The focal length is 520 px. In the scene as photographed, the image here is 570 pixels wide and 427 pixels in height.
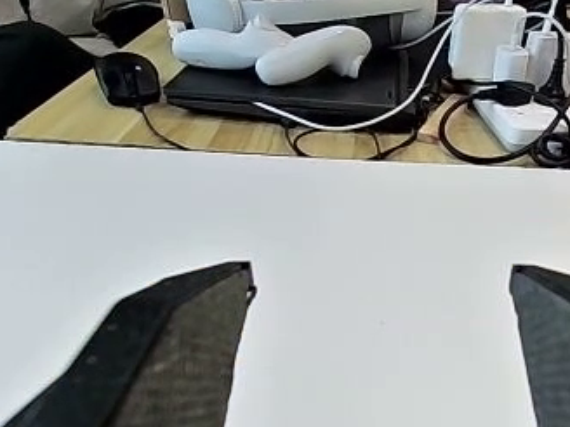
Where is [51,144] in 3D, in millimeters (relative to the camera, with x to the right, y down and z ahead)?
(-201, -57, 521)

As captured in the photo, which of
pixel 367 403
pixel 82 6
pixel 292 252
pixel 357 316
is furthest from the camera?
pixel 82 6

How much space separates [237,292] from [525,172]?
0.42m

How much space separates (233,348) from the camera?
0.09m

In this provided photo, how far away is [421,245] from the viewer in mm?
364

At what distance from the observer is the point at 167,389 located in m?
0.07

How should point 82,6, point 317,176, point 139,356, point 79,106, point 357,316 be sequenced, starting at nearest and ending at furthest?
point 139,356
point 357,316
point 317,176
point 79,106
point 82,6

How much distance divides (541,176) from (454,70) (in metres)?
0.20

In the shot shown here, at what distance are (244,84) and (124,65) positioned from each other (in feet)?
0.40

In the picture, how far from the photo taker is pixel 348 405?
0.834ft

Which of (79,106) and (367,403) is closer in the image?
(367,403)

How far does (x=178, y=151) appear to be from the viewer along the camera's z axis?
50.4cm

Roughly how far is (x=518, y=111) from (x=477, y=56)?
9.1 cm

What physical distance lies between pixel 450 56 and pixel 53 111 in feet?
1.39

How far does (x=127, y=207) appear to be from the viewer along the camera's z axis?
0.42m

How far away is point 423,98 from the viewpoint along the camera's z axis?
0.57 m

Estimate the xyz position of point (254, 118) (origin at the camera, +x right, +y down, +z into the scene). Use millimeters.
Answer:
(-29, -97, 574)

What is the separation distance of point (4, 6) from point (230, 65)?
562 mm

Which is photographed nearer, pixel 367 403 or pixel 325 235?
pixel 367 403

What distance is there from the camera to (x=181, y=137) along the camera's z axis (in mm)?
536

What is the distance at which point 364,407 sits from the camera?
252 mm

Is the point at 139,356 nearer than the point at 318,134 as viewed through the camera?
Yes

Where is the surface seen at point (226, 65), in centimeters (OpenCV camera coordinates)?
(-5.7, -15.3, 59.2)
